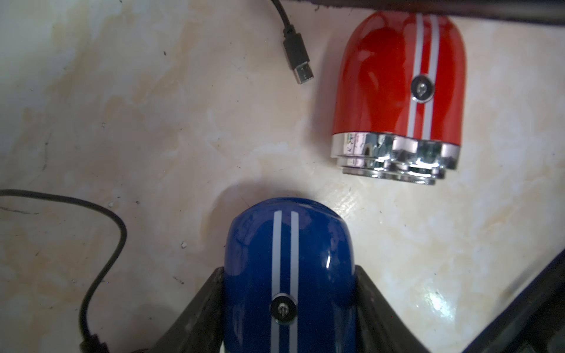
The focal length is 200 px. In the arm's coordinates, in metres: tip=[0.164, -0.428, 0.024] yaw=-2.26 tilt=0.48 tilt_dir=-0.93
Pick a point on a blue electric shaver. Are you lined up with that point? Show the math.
Blue electric shaver: at (287, 244)
Where the gripper would land: (284, 281)
Error right in the picture ≈ -0.002 m
Error up in the picture ≈ 0.027 m
Picture right, in the arm's axes = (cos(yaw), sin(yaw)) = (cos(-2.26), sin(-2.26)) = (-0.636, -0.772)
Picture up, in the arm's axes = (-sin(yaw), cos(yaw)) = (0.772, -0.636)
Move = error right × picture right + error up × picture up = -0.002 × (-0.636, -0.772) + 0.027 × (0.772, -0.636) = (0.022, -0.016) m
New position = tip + move = (0.164, -0.428) + (0.022, -0.016) = (0.186, -0.444) m
Distance to move = √(0.022² + (-0.016)²) = 0.027 m
Lined up (within 0.02 m)? 0.027 ≥ 0.02, so no
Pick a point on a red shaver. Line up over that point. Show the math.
Red shaver: at (391, 85)
Where the gripper would land: (284, 281)
Error right in the picture ≈ 0.040 m
Error up in the picture ≈ 0.082 m
Picture right, in the arm's axes = (cos(yaw), sin(yaw)) = (cos(-2.26), sin(-2.26)) = (-0.636, -0.772)
Picture up, in the arm's axes = (-sin(yaw), cos(yaw)) = (0.772, -0.636)
Move = error right × picture right + error up × picture up = 0.040 × (-0.636, -0.772) + 0.082 × (0.772, -0.636) = (0.038, -0.083) m
New position = tip + move = (0.164, -0.428) + (0.038, -0.083) = (0.202, -0.511) m
Distance to move = √(0.038² + (-0.083)²) = 0.091 m
Lined up already (within 0.02 m)? 0.091 ≥ 0.02, so no
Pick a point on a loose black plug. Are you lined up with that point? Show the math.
Loose black plug: at (298, 58)
Where the gripper would land: (284, 281)
Error right in the picture ≈ 0.008 m
Error up in the picture ≈ 0.105 m
Picture right, in the arm's axes = (cos(yaw), sin(yaw)) = (cos(-2.26), sin(-2.26)) = (-0.636, -0.772)
Picture up, in the arm's axes = (-sin(yaw), cos(yaw)) = (0.772, -0.636)
Move = error right × picture right + error up × picture up = 0.008 × (-0.636, -0.772) + 0.105 × (0.772, -0.636) = (0.076, -0.073) m
New position = tip + move = (0.164, -0.428) + (0.076, -0.073) = (0.240, -0.501) m
Distance to move = √(0.076² + (-0.073)²) = 0.105 m
Lined up (within 0.02 m)? 0.105 ≥ 0.02, so no
